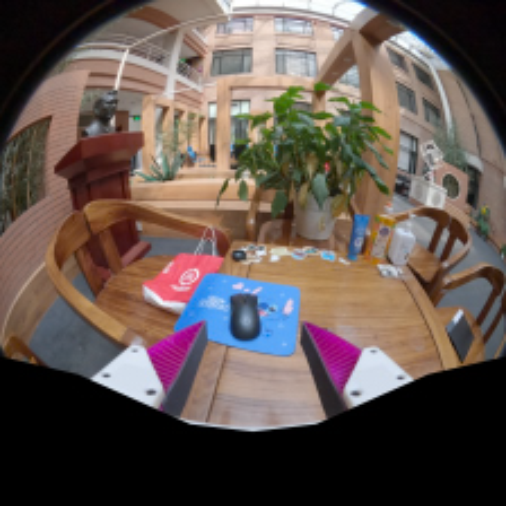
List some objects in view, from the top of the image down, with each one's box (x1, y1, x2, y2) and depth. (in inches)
- green potted plant: [235, 86, 393, 239]; 33.9 in
- wooden chair: [246, 187, 359, 242]; 37.1 in
- blue canister: [348, 215, 368, 260]; 22.5 in
- white bottle: [389, 219, 416, 267]; 21.6 in
- small sticker: [321, 251, 337, 262]; 25.3 in
- red paper bag: [142, 253, 224, 314]; 27.6 in
- blue mouse pad: [174, 273, 300, 357]; 17.6 in
- black computer mouse: [230, 294, 260, 341]; 14.2 in

